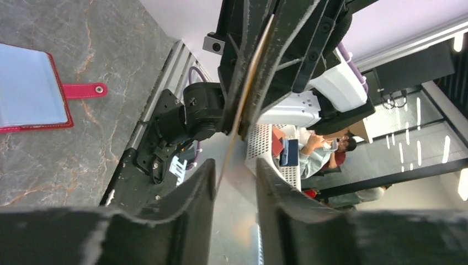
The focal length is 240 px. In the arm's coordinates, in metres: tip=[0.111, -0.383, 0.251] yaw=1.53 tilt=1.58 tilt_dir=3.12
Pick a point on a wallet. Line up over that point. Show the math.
Wallet: pixel (35, 94)
Going straight down, the gripper lands at: (35, 232)
Gap right in the picture ≈ -0.077 m
Gap up in the picture ≈ 0.135 m
Picture right, in the arm's axes = (cos(yaw), sin(yaw)) = (cos(1.53), sin(1.53)) = (0.041, 0.999)
Picture up, in the arm's axes = (-sin(yaw), cos(yaw)) = (-0.999, 0.041)
Move = gap right × picture right + gap up × picture up = -0.077 × (0.041, 0.999) + 0.135 × (-0.999, 0.041) = (-0.138, -0.071) m
Target = tip + move = (0.111, -0.383) + (-0.138, -0.071) = (-0.027, -0.454) m
Length of the move = √((-0.138)² + (-0.071)²) = 0.155 m
Already lined up (within 0.02 m)? 0.155 ≥ 0.02, so no
